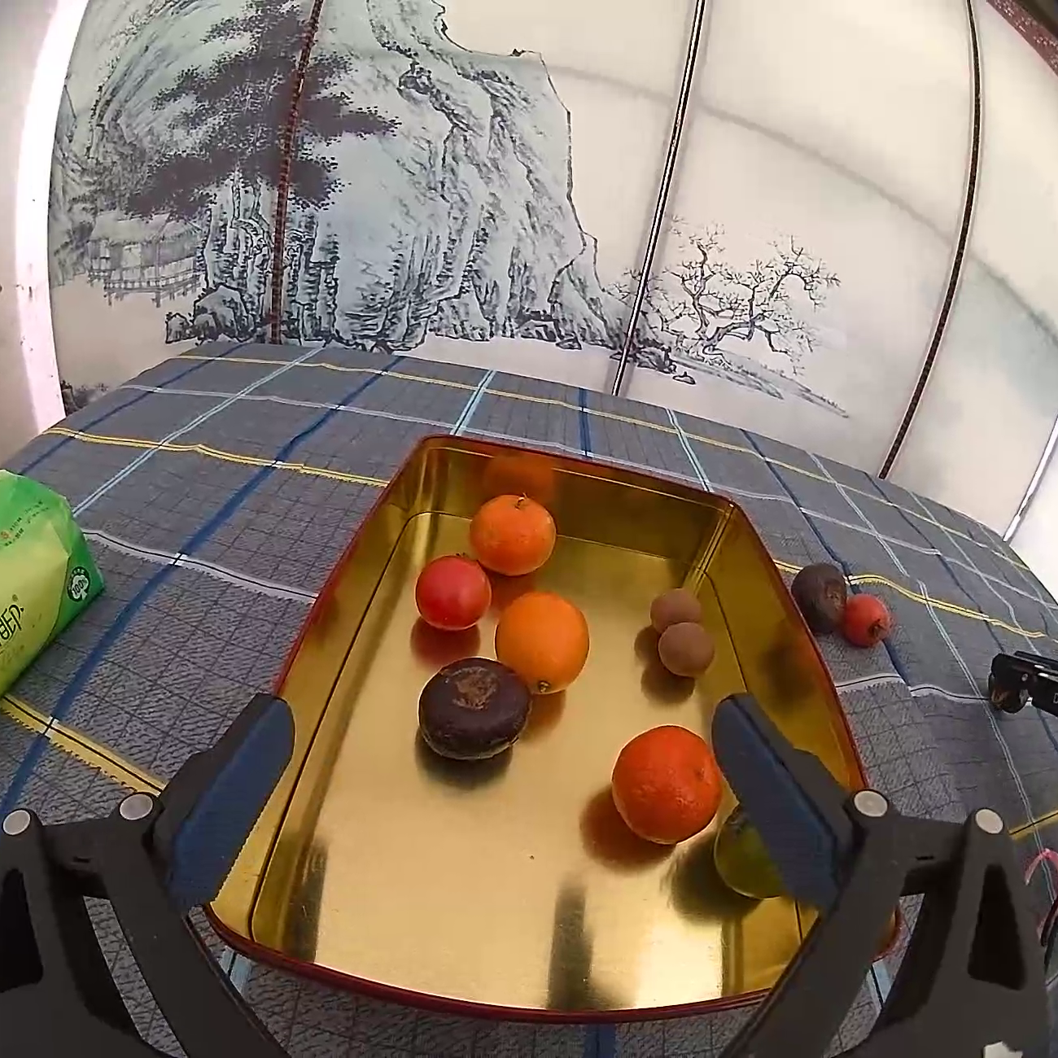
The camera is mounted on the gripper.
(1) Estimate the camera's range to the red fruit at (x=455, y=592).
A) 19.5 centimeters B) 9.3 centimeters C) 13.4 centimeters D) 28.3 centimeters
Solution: A
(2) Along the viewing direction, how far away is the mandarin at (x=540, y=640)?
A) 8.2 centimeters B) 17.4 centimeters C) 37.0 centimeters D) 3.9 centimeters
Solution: B
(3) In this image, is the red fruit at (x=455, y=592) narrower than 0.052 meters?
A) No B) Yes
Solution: B
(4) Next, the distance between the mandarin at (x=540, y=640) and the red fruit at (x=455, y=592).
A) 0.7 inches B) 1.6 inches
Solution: B
